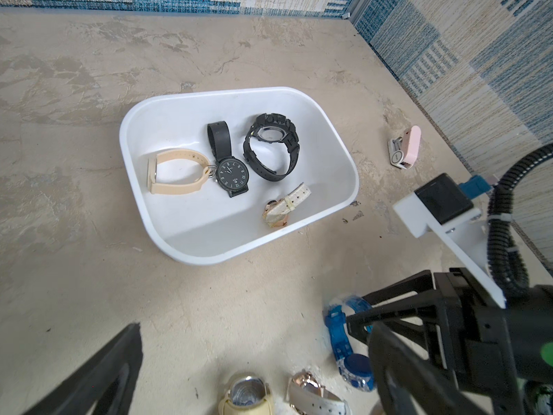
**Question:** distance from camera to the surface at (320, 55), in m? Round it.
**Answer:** The camera is 0.49 m from the surface at (320, 55).

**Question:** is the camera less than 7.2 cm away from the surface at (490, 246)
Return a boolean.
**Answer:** False

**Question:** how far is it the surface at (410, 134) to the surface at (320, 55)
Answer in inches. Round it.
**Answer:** approx 9 in

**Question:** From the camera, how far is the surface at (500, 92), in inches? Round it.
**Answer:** Its depth is about 19 in.

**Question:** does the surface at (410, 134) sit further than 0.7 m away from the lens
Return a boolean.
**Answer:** False

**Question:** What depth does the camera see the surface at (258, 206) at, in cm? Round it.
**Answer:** Around 29 cm.

